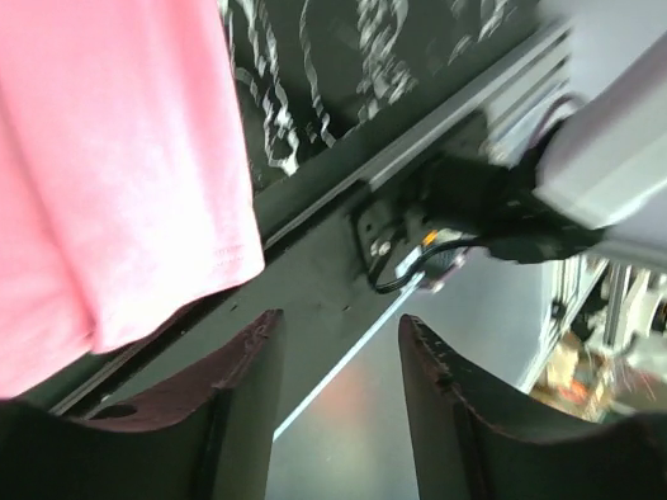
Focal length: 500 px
Farther one, the spot at pixel <524, 249> or the spot at pixel <155, 334>? Answer in a sentence. The spot at pixel <524, 249> is deeper.
Is the spot at pixel <397, 448> located more distant from the camera compared to the spot at pixel <247, 260>? Return a boolean. True
Give me the range from the camera to the spot at pixel <365, 316>. Round it. Tell me briefly. 41 centimetres or so.
I'd like to know the distance between the spot at pixel <365, 316> and the spot at pixel <247, 260>. Round it. Tell me briefly. Around 14 centimetres, point to point.
In this photo, does the spot at pixel <129, 170> lie less than 10 centimetres from the point the shot was taken from? Return a boolean. False
For this image, determine the depth of the spot at pixel <344, 291>. Round it. Answer in a sentence. It's 38 centimetres away.
